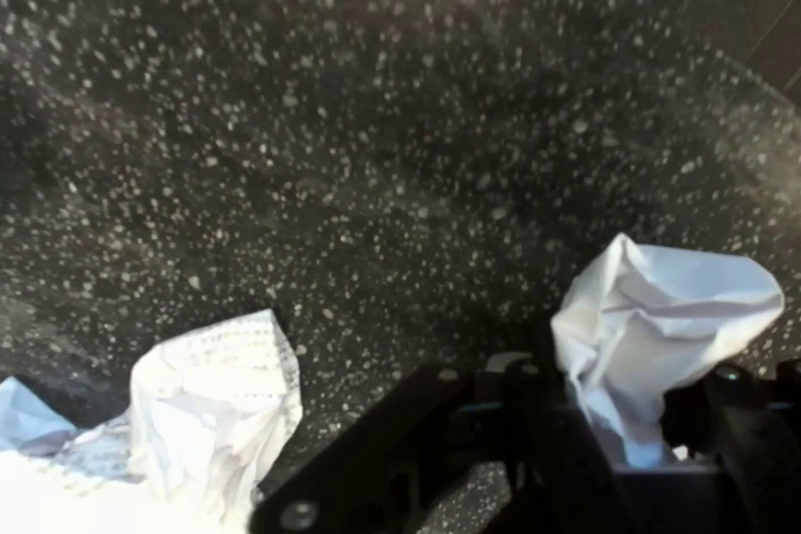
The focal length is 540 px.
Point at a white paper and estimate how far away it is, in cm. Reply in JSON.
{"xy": [667, 308], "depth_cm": 13.2}
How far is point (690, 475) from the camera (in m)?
0.095
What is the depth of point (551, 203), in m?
0.152
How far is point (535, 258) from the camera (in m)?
0.161
